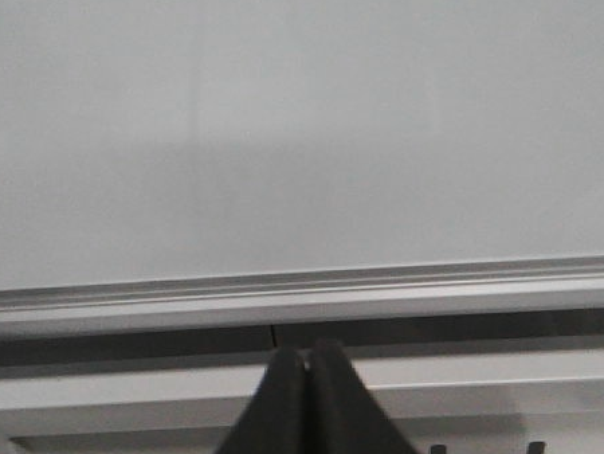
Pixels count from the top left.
straight-line distance the point at 348,382 to the board at 305,82: 5.5 in
straight-line distance the point at 193,106 to the point at 91,450: 6.9 in
straight-line distance the point at 173,35 to the point at 282,32: 1.4 in
straight-line distance the point at 556,157 to the point at 117,75: 6.1 in
the point at 91,450/the point at 282,32 closer to camera: The point at 282,32
depth reading for the board at 305,82: 8.5 in
the point at 556,157 distance from viewpoint: 9.3 in
the point at 173,35 range from camera: 8.2 in
